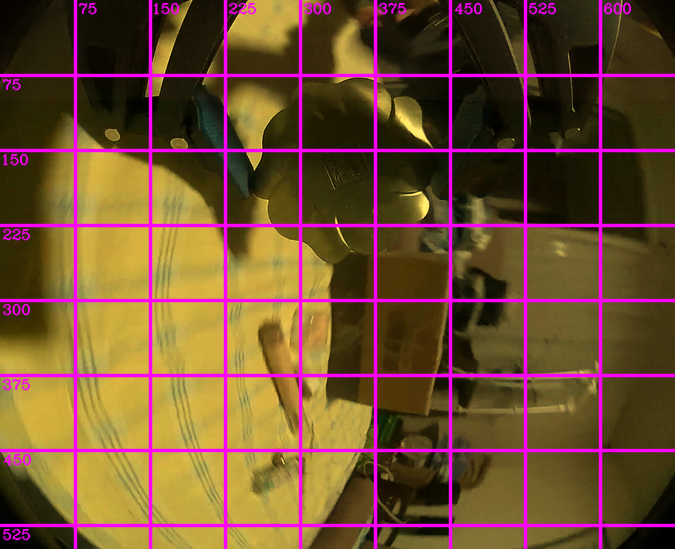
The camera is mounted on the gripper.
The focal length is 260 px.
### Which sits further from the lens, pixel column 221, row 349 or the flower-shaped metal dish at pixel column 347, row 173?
Pixel column 221, row 349

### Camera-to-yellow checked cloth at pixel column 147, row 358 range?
82 mm

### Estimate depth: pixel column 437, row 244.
1047 mm

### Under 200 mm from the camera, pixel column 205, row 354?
Yes

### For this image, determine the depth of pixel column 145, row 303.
83 mm

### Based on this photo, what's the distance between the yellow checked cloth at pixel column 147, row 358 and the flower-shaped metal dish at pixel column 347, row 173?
115 mm

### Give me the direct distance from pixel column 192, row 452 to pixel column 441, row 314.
212 mm

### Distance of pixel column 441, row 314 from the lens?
212 mm

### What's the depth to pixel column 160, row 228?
89 mm

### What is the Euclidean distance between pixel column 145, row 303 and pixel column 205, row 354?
45 mm

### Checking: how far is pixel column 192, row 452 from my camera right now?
96 mm

